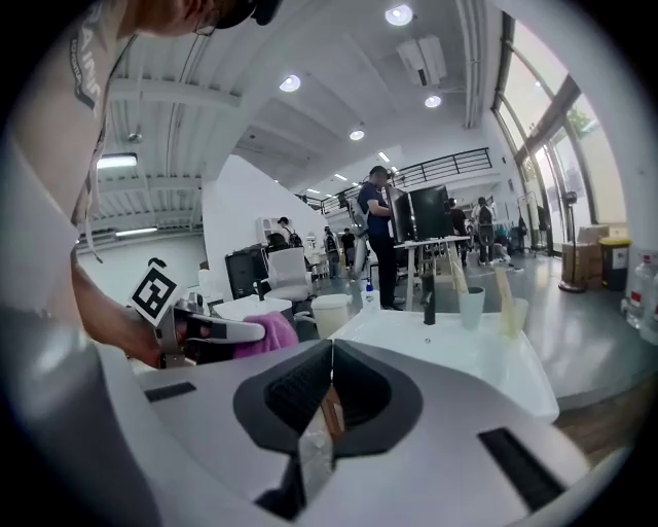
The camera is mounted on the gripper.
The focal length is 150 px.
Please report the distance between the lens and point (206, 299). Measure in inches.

about 58.3 inches

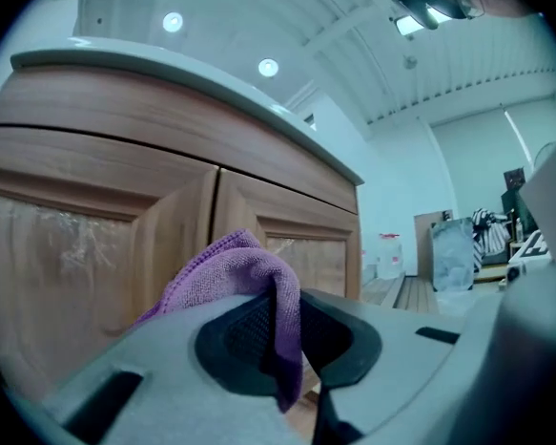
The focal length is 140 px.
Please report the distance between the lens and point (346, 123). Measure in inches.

about 108.4 inches

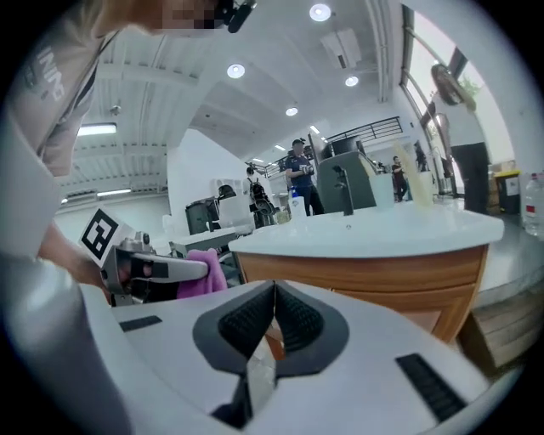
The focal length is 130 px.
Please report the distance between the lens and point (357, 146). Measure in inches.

about 47.0 inches

